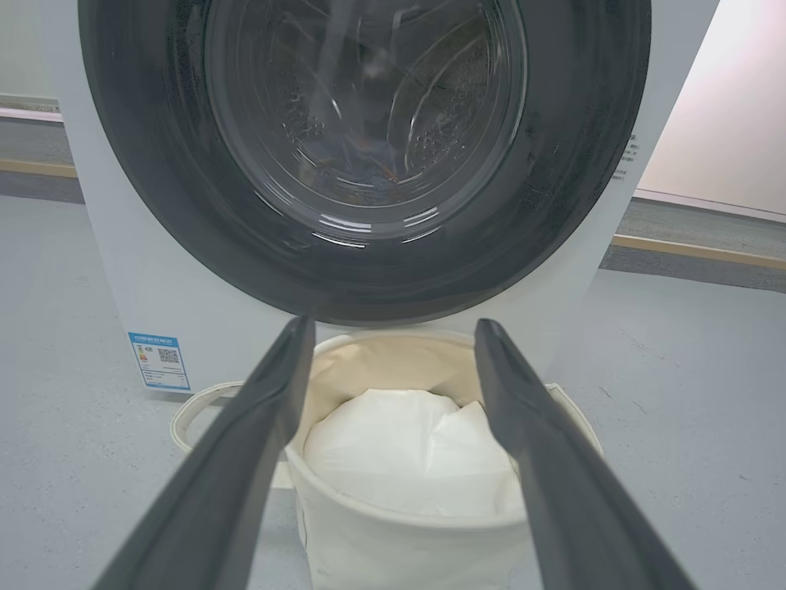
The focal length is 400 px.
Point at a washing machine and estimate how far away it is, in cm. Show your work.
Location: (360, 161)
Endpoints: (84, 195), (630, 195)
Apparent span = 630 − 84 = 546 px
Actual span ≈ 59.5 cm
Distance from the camera = focal length × actual span ÷ apparent span = 400 × 59.5 ÷ 546 = 43.6 cm
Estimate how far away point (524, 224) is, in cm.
42.3
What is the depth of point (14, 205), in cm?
113.4
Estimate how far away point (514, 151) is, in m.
0.398
